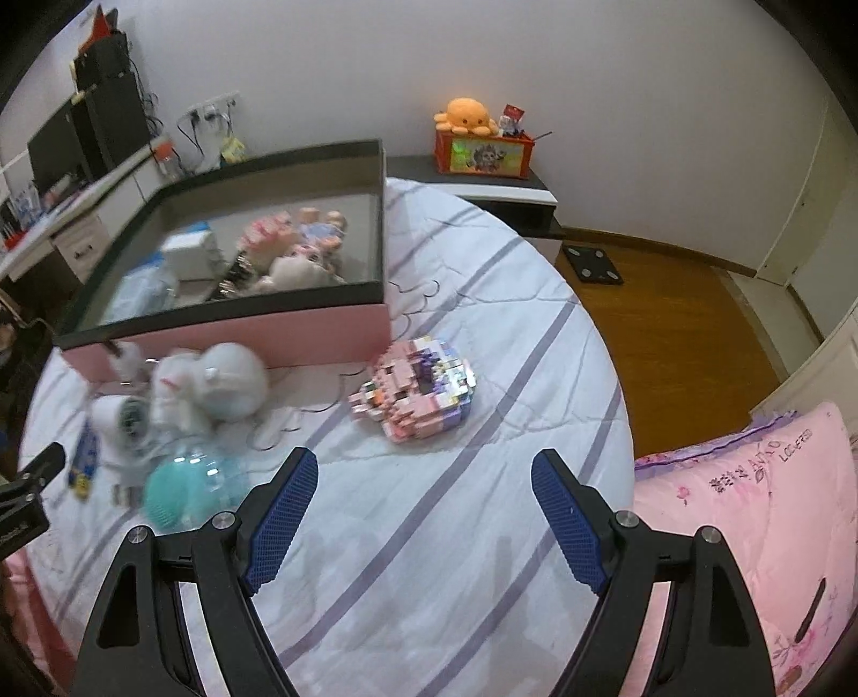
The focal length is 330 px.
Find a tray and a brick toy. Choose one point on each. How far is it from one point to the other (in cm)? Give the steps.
Tray: pixel (242, 333), depth ≈ 15.9 cm
Brick toy: pixel (416, 389), depth ≈ 16.0 cm
Offset in the image plane ≈ 9.8 cm
Depth offset = 16.0 - 15.9 = 0.1 cm
Total distance = √(offset in the image plane² + depth offset²) = √(9.8² + 0.1²) = 9.8 cm
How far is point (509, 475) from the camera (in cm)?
15.5
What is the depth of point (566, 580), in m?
0.123
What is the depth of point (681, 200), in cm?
121.2
